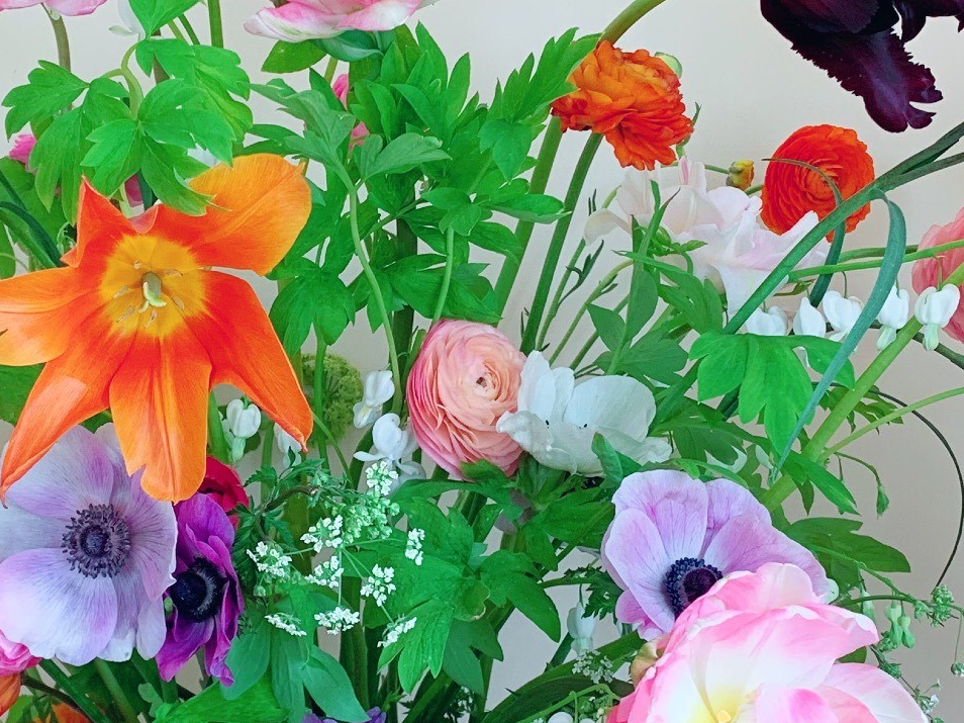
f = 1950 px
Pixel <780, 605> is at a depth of 54.4 centimeters.
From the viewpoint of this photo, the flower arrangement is 64.8 centimeters away.
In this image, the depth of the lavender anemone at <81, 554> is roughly 61.5 centimeters.
